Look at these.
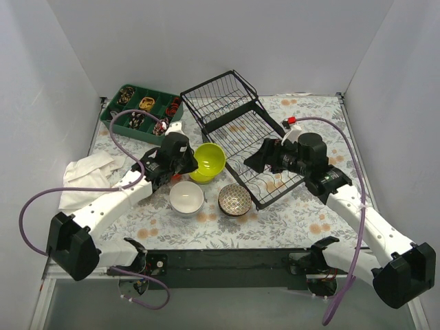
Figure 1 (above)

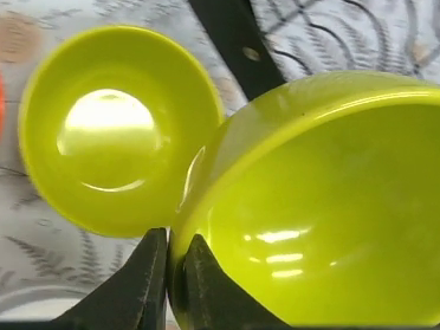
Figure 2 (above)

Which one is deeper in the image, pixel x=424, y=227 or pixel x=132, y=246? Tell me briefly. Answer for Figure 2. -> Ranking pixel x=132, y=246 and pixel x=424, y=227 by depth, the farther comes out as pixel x=132, y=246.
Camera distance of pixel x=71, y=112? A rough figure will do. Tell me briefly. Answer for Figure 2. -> In camera coordinates, pixel x=71, y=112 has a depth of 11 inches.
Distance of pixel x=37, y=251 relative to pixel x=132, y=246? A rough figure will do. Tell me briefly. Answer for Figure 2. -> Straight-line distance, pixel x=132, y=246 to pixel x=37, y=251: 2 inches.
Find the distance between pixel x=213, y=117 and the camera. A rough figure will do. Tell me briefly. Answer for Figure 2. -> The distance between the lens and pixel x=213, y=117 is 11 inches.
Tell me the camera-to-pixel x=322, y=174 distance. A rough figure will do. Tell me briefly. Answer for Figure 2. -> Relative to the camera, pixel x=322, y=174 sits at a depth of 7 inches.
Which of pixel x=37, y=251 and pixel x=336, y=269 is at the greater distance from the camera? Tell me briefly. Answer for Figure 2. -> Of pixel x=37, y=251 and pixel x=336, y=269, the camera is farther from pixel x=37, y=251.
